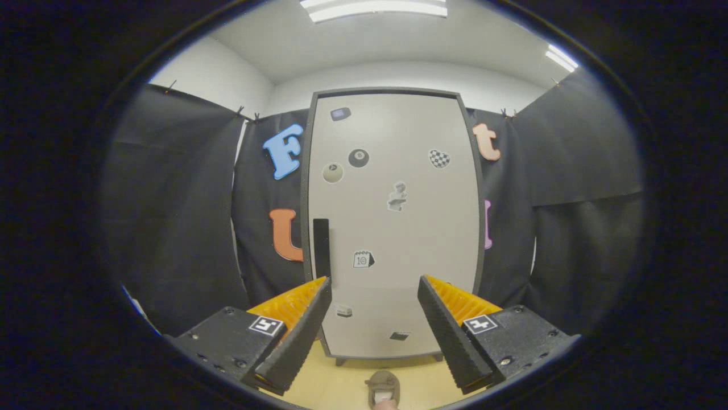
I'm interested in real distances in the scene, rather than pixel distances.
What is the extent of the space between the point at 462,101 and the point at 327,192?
0.42m

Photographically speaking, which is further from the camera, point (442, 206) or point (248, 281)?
point (248, 281)

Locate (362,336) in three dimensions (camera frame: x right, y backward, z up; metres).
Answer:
(-0.017, -0.360, -0.347)

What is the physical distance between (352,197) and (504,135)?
1.15m

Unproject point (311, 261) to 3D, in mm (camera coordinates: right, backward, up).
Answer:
(-116, -351, -113)

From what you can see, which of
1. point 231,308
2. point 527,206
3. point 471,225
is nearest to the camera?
point 231,308

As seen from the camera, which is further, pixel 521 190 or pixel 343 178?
pixel 521 190

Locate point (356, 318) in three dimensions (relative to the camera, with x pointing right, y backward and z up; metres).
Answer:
(-0.028, -0.358, -0.275)

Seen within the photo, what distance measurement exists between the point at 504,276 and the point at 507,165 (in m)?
0.78

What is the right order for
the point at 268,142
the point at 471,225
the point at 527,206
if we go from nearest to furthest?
the point at 471,225
the point at 527,206
the point at 268,142

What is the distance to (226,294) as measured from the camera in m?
0.81

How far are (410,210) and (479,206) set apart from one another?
149 millimetres

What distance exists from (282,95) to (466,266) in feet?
7.50

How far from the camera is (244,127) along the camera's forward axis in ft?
3.51

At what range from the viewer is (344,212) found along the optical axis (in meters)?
0.36

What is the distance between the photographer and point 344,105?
377 mm

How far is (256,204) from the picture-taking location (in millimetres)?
1054

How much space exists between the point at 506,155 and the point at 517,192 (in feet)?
0.89

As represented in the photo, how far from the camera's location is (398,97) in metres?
0.36

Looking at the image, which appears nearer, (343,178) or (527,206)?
(343,178)

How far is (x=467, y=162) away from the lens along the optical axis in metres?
0.34

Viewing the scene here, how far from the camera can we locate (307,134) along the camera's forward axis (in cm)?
38.1

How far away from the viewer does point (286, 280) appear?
0.99 meters
